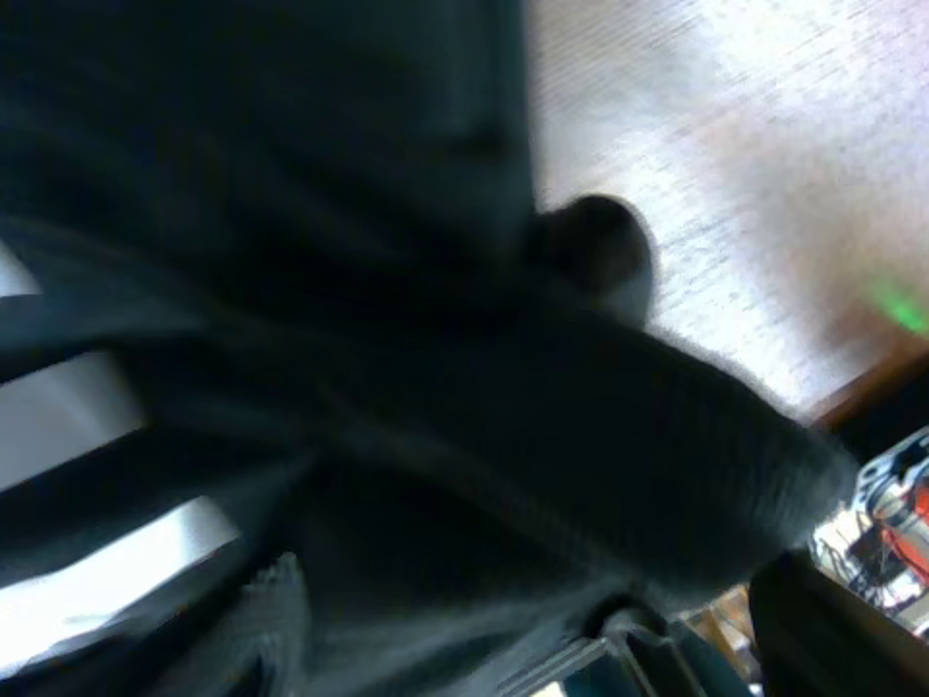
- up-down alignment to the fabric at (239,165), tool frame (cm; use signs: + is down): -5.1
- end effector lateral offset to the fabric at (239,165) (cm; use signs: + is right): -5.7
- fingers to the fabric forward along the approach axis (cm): 5.5
